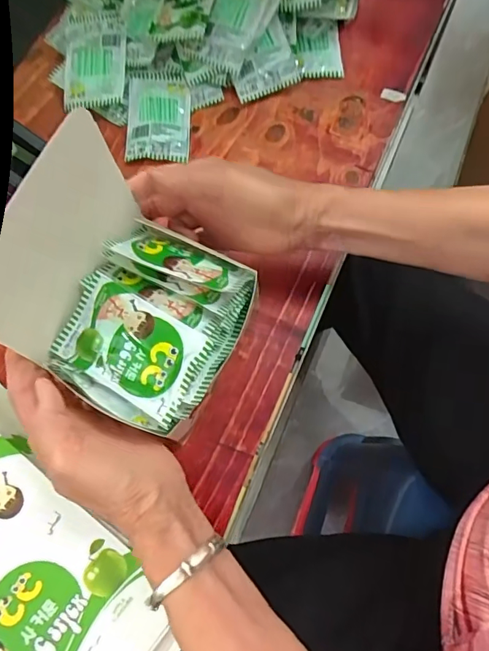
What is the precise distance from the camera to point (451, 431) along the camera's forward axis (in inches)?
26.44

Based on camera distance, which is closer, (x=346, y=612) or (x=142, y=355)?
(x=142, y=355)

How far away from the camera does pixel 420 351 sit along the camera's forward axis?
2.088ft

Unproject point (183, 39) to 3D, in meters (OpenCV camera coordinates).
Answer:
(-0.064, -0.301, 0.510)

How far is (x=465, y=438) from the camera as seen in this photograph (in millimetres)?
667

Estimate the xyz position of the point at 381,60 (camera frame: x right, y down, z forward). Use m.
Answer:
(0.155, -0.299, 0.546)

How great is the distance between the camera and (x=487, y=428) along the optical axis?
64.9 cm

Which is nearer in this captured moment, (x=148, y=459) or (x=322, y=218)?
(x=148, y=459)

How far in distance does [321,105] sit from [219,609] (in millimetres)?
470

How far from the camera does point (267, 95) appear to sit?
52.2 centimetres

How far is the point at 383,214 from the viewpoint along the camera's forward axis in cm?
36.2

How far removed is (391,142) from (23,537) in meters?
0.472

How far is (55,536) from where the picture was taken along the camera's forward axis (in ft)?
1.164

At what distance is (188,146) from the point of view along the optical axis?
0.510m

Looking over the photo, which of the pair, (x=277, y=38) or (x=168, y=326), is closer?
(x=168, y=326)

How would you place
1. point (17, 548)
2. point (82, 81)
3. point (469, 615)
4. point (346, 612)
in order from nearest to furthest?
1. point (469, 615)
2. point (17, 548)
3. point (346, 612)
4. point (82, 81)

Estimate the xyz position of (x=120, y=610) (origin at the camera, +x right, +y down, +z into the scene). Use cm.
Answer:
(-8.7, 20.1, 34.4)

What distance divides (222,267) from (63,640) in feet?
0.931

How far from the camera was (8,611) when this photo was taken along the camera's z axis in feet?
1.116

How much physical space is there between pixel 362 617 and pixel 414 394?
0.327 metres

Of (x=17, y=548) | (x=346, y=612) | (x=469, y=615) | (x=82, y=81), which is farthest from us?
(x=82, y=81)

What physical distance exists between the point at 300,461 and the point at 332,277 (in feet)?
2.006

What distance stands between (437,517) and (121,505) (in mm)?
338
